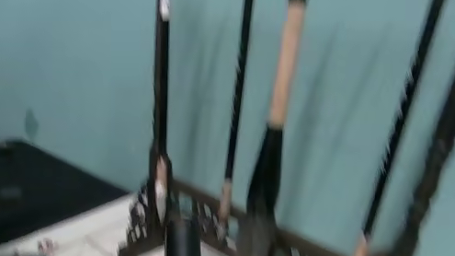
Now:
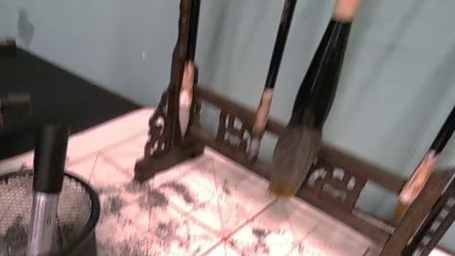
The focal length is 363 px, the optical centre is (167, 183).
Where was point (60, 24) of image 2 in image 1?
[59, 122]
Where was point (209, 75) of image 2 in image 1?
[189, 166]
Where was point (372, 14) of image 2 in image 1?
[317, 115]
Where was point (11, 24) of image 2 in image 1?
[19, 122]
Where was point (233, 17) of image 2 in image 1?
[205, 117]
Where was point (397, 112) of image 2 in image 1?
[350, 197]
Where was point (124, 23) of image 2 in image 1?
[114, 121]
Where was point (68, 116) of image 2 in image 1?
[61, 204]
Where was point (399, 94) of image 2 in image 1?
[349, 181]
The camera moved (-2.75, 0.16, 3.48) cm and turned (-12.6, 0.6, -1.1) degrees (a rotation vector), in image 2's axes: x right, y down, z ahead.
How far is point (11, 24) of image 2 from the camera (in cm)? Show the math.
Same point in image 1: (19, 122)
Lens distortion: small
Corrected for the turn = (19, 122) rotated by (12.6, -0.6, 1.1) degrees = (7, 32)
Disparity in y = 32 - 24 = 8 px, too small to triangulate
Depth ~ 74.0 cm
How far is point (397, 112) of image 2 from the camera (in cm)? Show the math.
Same point in image 1: (350, 197)
Lens distortion: small
Corrected for the turn = (350, 197) rotated by (12.6, -0.6, 1.1) degrees = (348, 120)
Disparity in x = 348 - 397 = -49 px
Pixels from centre = 348 - 167 = 181 px
Depth = (focal length * move right - pixels from centre * move ahead) / disparity = (363 * (-2.75) - 181 * 3.48) / (-49) = (-998.25 - 629.88) / (-49) = -1628.13 / (-49) = 33.2 cm
